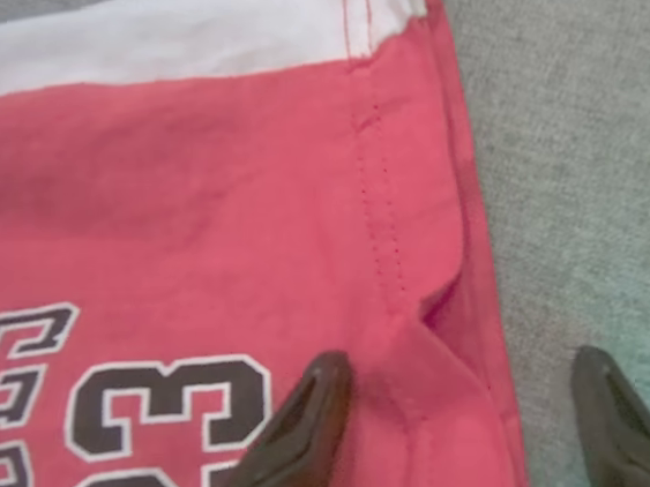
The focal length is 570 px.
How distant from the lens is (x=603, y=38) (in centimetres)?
11.6

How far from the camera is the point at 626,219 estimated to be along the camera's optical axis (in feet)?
0.314

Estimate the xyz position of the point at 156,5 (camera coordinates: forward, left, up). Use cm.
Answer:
(15.8, 3.9, 5.7)

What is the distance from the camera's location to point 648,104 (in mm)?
105

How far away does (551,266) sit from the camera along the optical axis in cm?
9.6

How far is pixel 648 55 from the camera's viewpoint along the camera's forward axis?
11.0 centimetres

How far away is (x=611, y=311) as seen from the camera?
0.090 metres

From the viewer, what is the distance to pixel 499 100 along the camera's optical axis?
115mm

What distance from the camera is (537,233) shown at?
9.9cm

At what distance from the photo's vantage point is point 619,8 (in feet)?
0.388

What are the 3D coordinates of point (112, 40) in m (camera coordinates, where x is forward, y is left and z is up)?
(0.153, 0.048, 0.047)

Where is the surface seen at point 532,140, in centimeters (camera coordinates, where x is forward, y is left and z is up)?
(10.9, -4.0, 2.1)
